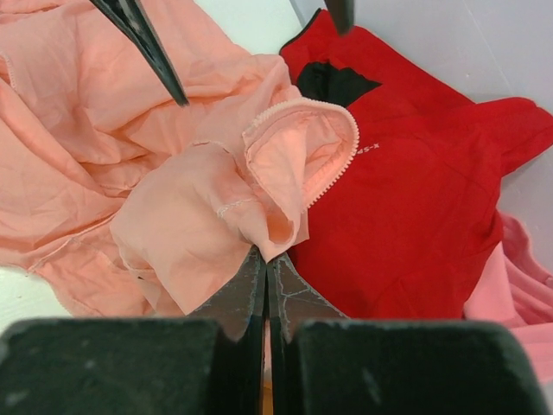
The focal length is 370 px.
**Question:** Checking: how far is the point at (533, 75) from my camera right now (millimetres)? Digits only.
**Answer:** 467

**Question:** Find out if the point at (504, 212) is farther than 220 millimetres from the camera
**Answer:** Yep

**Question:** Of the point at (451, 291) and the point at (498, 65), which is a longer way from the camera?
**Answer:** point at (498, 65)

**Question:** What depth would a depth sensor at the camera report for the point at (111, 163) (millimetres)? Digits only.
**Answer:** 400

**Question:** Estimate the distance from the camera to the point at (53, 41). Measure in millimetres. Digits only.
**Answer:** 396

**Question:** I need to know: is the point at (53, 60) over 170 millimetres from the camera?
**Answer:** Yep

